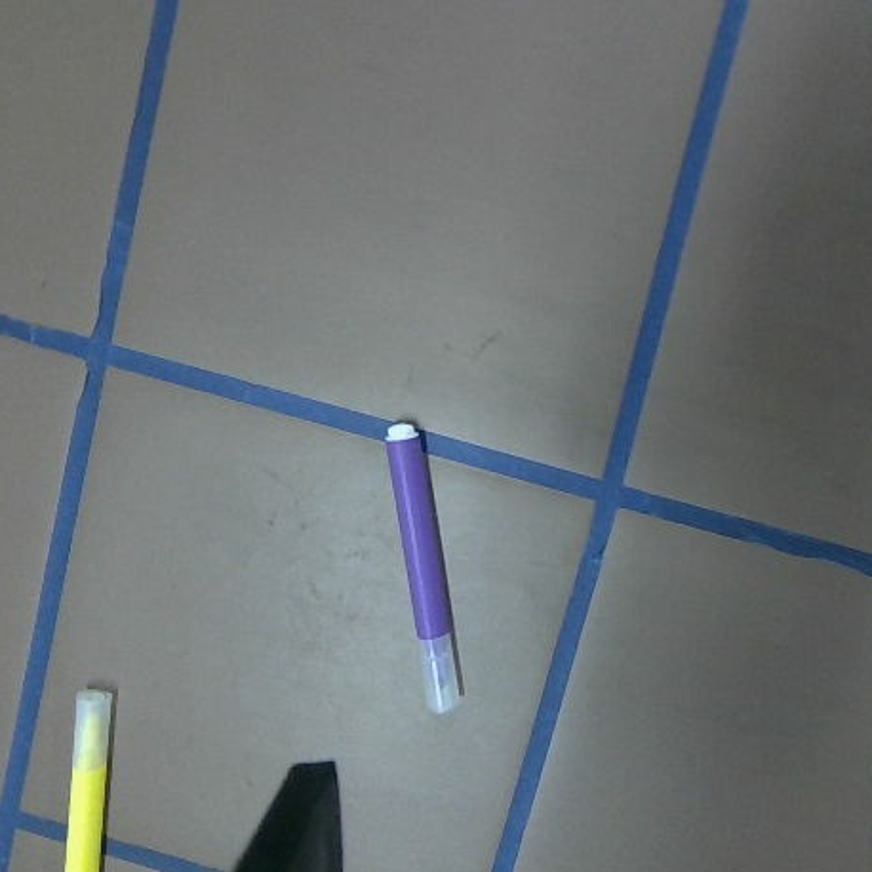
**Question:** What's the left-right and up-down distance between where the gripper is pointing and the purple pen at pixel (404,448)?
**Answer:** 7.2 cm to the left and 3.6 cm up should do it.

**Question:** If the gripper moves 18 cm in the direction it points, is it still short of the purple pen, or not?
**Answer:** Yes

